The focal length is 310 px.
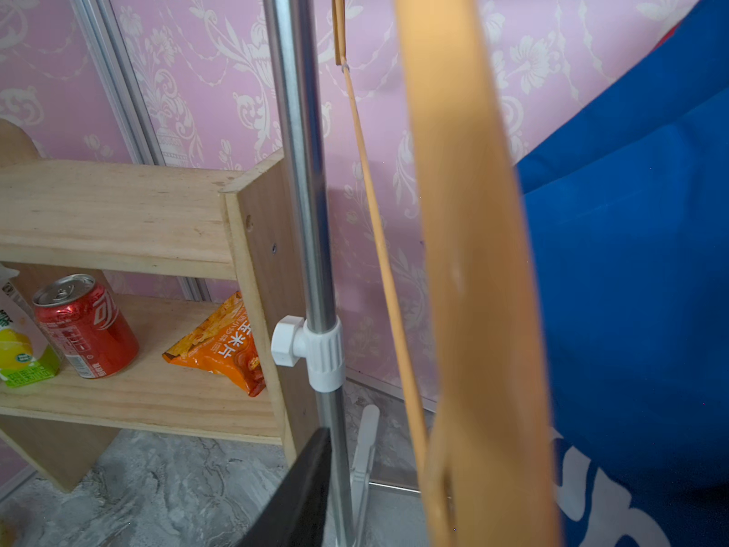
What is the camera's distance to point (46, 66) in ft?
1.619

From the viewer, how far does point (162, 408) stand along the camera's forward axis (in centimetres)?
38.5

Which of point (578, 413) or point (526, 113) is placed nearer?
point (578, 413)

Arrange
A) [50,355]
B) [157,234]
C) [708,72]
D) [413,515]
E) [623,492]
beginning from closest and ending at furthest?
[413,515] → [708,72] → [623,492] → [157,234] → [50,355]

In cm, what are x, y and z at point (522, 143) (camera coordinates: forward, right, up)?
(34.3, 18.5, 14.2)

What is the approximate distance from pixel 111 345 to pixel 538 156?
498 millimetres

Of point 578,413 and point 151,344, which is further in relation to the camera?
point 151,344

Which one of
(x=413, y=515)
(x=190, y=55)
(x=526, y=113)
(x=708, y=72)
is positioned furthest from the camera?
(x=190, y=55)

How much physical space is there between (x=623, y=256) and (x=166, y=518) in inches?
25.37

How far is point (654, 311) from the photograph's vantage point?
10.9 cm

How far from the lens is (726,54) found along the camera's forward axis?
0.392 ft

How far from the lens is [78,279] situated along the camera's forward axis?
1.285 feet

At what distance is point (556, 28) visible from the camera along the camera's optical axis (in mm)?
284

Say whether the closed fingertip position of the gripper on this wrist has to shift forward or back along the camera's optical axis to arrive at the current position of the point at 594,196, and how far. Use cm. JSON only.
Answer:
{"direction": "forward", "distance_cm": 3.1}

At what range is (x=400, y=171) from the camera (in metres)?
0.428

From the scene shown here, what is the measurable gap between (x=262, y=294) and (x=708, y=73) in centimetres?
27.8

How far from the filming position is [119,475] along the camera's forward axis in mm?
537

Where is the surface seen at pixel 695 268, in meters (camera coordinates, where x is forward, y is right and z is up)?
(0.100, 0.117, 0.002)

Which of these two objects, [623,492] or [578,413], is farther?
[623,492]

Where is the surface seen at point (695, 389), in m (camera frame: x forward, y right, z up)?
(0.102, 0.119, -0.039)

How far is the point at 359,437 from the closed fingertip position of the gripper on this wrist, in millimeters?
485

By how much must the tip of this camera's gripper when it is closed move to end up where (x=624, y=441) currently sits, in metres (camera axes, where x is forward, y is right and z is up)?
(0.035, 0.109, -0.021)

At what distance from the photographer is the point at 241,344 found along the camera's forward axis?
40.3 cm

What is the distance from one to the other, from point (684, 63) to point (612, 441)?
165mm

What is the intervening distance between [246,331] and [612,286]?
39.4 cm

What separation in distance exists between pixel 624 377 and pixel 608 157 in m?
0.087

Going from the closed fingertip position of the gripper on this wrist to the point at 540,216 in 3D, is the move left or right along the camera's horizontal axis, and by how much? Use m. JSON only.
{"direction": "right", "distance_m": 0.077}
